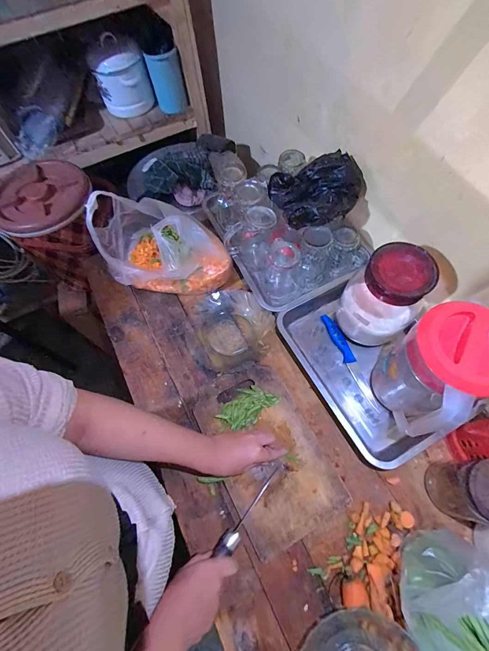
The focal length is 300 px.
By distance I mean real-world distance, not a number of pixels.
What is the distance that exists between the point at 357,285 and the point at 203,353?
34.2 centimetres

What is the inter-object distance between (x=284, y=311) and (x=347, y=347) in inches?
5.84

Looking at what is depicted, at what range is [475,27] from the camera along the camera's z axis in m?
0.347

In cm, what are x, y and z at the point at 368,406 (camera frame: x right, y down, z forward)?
(23.5, 15.4, 56.6)

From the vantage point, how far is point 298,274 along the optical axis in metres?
0.635

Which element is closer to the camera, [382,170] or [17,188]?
[382,170]

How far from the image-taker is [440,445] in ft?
1.771

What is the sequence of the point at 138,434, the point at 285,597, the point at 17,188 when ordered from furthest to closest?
the point at 17,188 > the point at 285,597 > the point at 138,434

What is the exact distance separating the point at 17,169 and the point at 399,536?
1.254 metres

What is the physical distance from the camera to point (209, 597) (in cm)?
38.7

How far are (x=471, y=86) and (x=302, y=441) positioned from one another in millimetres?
570

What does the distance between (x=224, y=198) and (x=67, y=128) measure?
0.658m

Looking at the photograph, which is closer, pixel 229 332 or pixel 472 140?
pixel 472 140

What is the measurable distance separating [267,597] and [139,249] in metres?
0.691

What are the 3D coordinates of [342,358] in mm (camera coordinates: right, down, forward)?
(199, 68, 607)

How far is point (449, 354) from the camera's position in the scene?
37.6cm

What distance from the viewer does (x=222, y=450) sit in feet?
1.490

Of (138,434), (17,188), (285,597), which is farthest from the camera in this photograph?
(17,188)

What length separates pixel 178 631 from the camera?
346 millimetres

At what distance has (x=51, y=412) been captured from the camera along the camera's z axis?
29.3 cm

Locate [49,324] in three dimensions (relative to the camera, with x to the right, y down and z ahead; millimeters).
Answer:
(-883, -5, 1346)

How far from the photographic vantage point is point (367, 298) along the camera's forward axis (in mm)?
568

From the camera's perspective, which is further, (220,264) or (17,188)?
(17,188)
